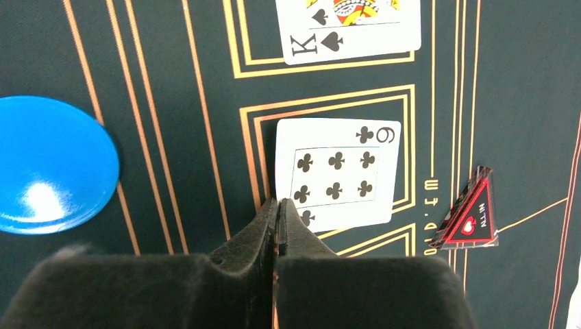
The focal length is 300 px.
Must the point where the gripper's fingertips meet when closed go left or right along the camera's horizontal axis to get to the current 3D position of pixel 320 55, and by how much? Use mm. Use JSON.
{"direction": "right", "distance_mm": 19}

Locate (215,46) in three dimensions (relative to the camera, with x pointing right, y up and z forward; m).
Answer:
(-0.033, 0.051, 0.126)

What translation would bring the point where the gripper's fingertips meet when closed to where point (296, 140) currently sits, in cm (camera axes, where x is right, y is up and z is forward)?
(0.7, 3.1, -0.1)

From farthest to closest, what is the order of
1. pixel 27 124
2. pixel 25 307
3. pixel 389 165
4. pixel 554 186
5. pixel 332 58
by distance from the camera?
pixel 554 186
pixel 389 165
pixel 332 58
pixel 27 124
pixel 25 307

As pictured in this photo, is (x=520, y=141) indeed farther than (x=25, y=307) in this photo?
Yes

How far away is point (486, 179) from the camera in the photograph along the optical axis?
0.215 m

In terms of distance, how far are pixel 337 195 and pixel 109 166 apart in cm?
11.0

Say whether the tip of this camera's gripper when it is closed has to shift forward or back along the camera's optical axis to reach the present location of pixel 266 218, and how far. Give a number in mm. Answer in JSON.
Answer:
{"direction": "back", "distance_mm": 37}

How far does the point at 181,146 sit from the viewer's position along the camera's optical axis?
0.128m

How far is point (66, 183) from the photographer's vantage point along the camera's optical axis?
0.109 meters

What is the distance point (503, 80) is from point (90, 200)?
0.262 meters

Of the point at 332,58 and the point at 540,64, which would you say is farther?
the point at 540,64

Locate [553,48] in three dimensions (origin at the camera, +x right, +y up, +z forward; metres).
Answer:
(0.206, 0.093, 0.231)

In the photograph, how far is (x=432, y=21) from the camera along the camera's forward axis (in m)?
0.174

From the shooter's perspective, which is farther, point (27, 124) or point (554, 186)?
point (554, 186)

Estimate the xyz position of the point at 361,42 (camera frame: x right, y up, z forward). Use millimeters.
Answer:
(36, 65, 156)

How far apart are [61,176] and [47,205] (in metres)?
0.012

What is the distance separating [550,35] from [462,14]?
10.2cm

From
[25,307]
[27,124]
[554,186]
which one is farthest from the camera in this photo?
[554,186]

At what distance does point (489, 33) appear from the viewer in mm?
197

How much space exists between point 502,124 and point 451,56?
79mm

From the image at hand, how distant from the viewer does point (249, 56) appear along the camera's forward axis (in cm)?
13.3

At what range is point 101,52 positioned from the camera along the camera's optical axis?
11.0 cm

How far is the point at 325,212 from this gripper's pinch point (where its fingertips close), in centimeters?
2.9

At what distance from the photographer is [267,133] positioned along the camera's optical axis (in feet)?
0.472

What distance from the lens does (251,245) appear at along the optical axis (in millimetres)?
86

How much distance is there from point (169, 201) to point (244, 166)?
1.46 inches
